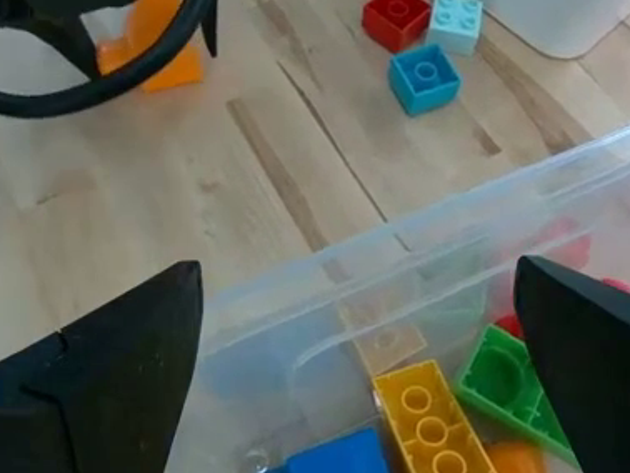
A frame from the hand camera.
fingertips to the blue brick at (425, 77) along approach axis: 24.1 cm.
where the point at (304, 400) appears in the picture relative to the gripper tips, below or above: Below.
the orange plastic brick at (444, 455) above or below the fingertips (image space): Below.
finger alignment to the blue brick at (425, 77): Right: 5.3 cm, up: 0.8 cm.
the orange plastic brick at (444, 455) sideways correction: Right: 4.0 cm.
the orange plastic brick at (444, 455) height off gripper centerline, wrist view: Down: 12.2 cm.
